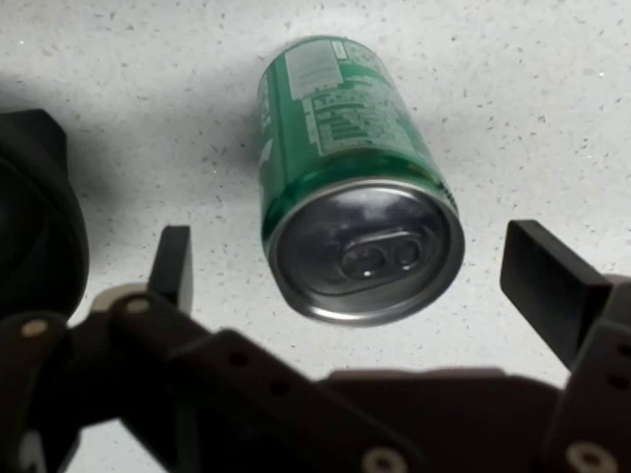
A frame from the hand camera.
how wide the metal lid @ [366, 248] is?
about 5.3 centimeters
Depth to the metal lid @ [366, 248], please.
about 15.8 centimeters
